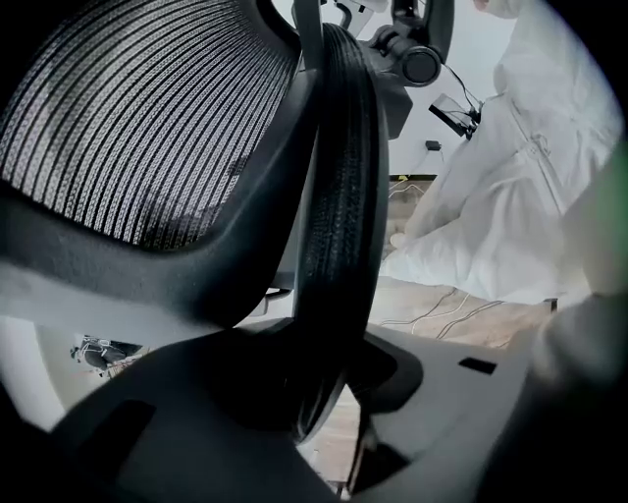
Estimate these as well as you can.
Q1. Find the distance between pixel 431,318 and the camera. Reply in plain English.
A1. Maybe 75.7 centimeters.

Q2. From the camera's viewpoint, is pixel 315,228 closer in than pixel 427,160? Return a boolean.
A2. true

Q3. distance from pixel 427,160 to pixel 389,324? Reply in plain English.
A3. I get 103.9 centimeters.

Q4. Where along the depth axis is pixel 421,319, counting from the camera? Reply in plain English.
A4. 77.3 centimeters.

